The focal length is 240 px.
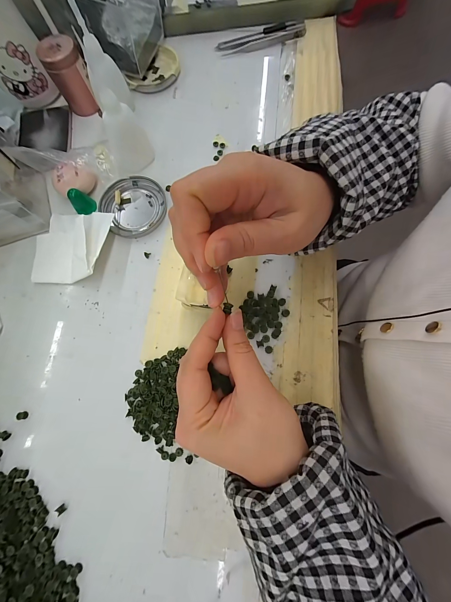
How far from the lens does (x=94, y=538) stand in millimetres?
215

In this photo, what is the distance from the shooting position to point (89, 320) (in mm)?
264

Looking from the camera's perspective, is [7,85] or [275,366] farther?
[7,85]

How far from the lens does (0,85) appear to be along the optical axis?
311mm

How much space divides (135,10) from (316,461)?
532 millimetres

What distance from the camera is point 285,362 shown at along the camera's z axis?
0.800 feet

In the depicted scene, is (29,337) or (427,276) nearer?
(427,276)

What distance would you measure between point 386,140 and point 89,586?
47.7 cm

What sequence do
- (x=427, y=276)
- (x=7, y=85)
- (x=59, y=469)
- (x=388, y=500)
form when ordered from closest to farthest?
(x=427, y=276) < (x=59, y=469) < (x=7, y=85) < (x=388, y=500)

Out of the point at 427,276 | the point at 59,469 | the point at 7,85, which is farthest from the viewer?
the point at 7,85

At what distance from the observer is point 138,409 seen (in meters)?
0.234

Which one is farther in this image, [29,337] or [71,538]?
[29,337]

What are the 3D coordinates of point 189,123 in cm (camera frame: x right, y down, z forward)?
(-4.9, -23.8, 32.5)

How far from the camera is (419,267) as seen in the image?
0.209m

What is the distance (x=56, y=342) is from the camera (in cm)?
25.8

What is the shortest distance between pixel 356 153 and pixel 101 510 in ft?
1.243

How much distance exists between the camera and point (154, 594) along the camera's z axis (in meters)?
0.202

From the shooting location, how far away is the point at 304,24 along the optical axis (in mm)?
352

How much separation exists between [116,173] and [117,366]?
230 millimetres

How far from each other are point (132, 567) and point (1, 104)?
55.8 cm

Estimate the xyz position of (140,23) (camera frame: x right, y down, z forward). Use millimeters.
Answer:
(-114, -372, 324)

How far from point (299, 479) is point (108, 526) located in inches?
7.77

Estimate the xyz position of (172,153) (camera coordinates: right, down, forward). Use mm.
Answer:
(-70, -194, 317)
